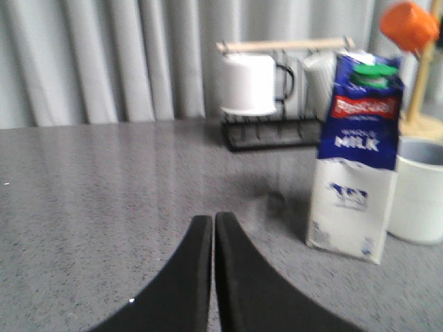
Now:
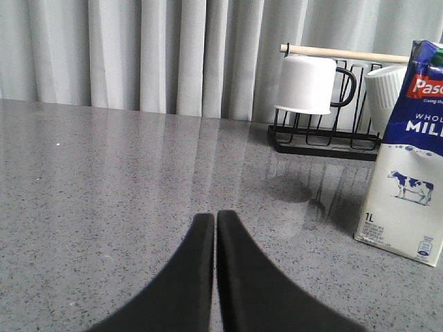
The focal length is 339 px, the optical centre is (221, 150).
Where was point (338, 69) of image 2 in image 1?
[277, 64]
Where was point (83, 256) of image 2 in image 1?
[46, 319]
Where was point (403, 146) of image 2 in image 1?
[336, 160]
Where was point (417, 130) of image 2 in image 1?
[346, 145]
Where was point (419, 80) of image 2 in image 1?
[340, 101]
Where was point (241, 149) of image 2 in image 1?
[196, 156]
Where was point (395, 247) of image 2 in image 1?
[342, 250]
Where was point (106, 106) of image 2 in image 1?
[52, 125]
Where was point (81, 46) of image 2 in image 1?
[13, 66]
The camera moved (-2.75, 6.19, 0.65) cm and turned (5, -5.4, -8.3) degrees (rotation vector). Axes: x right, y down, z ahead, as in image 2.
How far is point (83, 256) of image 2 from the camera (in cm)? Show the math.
In image 1: (46, 319)
Lens distortion: small
Without the rotation = (46, 319) rotated by (-5, 5.4, 8.3) degrees = (54, 323)
Disparity in y = 323 − 256 = 67 px
Pixels from centre = 323 − 150 = 173 px
Depth = (focal length × move down − pixels from centre × move ahead) ÷ disparity = (339 × 6.19 − 173 × 0.65) ÷ 67 = (2098.41 − 112.45) ÷ 67 = 1985.96 ÷ 67 = 29.6 cm
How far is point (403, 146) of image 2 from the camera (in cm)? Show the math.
In image 1: (336, 160)
Lens distortion: small
Without the rotation = (336, 160) rotated by (-5, 5.4, 8.3) degrees = (369, 210)
Disparity in y = 210 − 146 = 64 px
Pixels from centre = 210 − 150 = 60 px
Depth = (focal length × move down − pixels from centre × move ahead) ÷ disparity = (339 × 6.19 − 60 × 0.65) ÷ 64 = (2098.41 − 39) ÷ 64 = 2059.41 ÷ 64 = 32.2 cm
